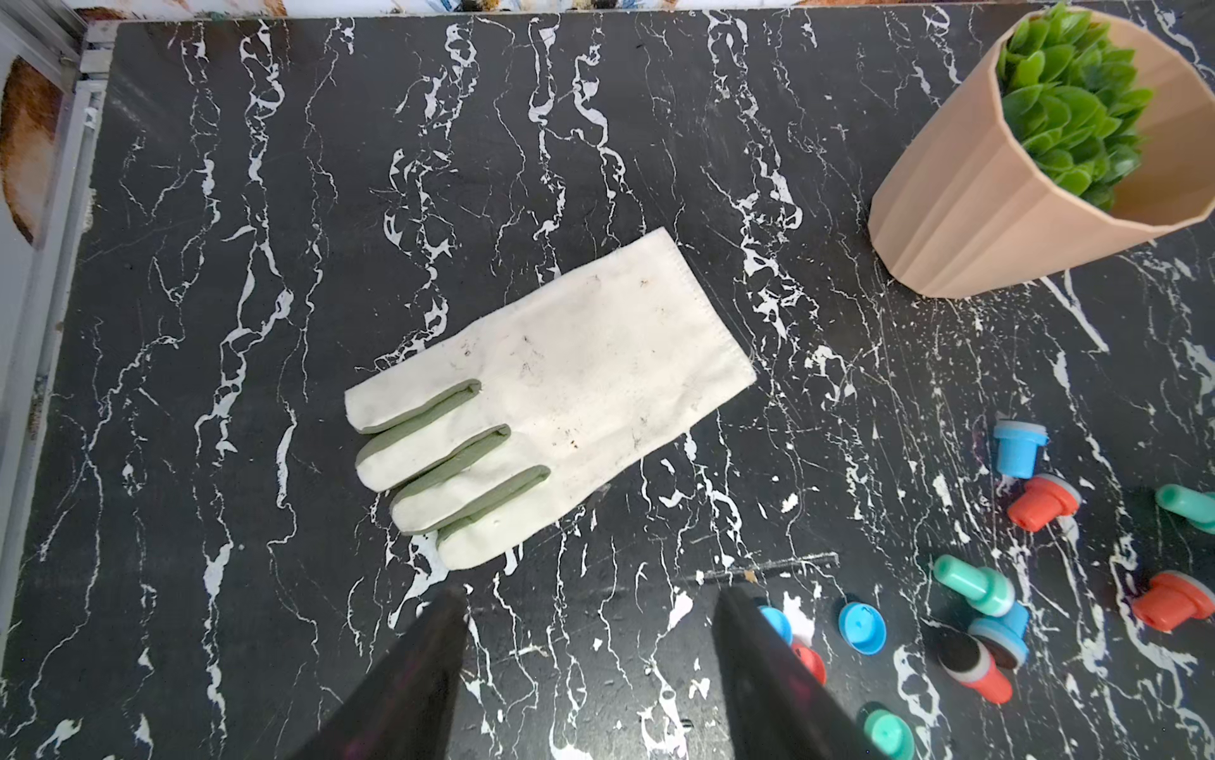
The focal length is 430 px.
Query: A vertical partition drawn in the image halfway between the white glove and the potted plant splits the picture in two. Which part holds the potted plant: left or right?
Result: right
Query: Which way does the potted plant travel if it's shoved outward, away from the photo's middle, right or left?
Result: right
Query: If the blue cap near (x=862, y=626) must leave the photo by the nearest side, which way does it travel, right or left?
Result: right
Query: If the wrist camera were rolled a full turn about its viewing axis before the shot, which side of the white glove would the blue cap near (x=862, y=626) appear on, right or left?
Result: right
